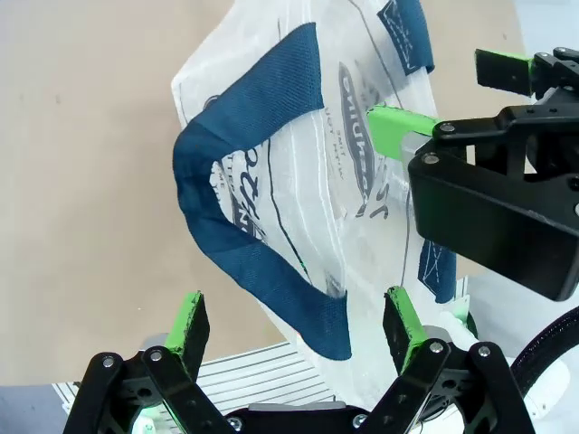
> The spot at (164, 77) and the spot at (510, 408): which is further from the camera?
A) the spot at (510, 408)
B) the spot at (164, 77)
B)
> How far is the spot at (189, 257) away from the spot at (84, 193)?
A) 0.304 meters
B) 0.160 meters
B)
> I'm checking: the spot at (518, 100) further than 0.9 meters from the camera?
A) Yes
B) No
B)
